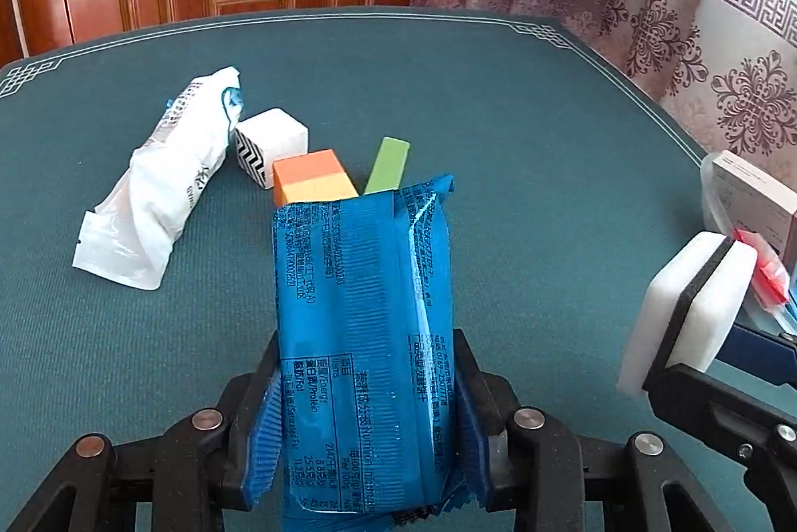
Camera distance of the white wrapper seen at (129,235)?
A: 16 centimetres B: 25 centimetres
A: 16 centimetres

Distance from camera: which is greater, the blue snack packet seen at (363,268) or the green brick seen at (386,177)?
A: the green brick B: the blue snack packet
A: the green brick

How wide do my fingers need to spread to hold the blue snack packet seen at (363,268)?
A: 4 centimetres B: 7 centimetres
A: 4 centimetres

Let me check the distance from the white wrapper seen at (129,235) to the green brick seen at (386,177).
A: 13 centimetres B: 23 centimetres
A: 13 centimetres

